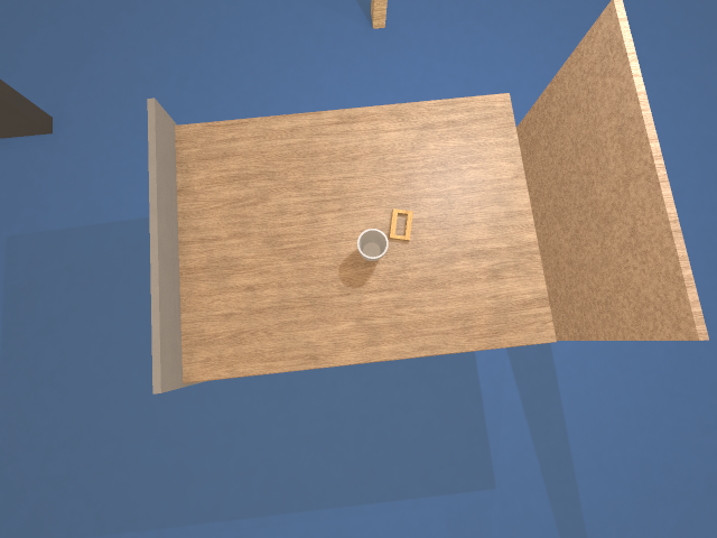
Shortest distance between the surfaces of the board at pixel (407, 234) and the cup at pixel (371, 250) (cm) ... 3.1 cm
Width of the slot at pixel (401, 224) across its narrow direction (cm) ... 2.9 cm
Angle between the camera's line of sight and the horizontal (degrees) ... 80 deg
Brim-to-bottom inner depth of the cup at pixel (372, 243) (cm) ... 8.9 cm
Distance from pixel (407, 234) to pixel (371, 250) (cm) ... 11.2 cm
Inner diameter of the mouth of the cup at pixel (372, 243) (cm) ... 7.2 cm
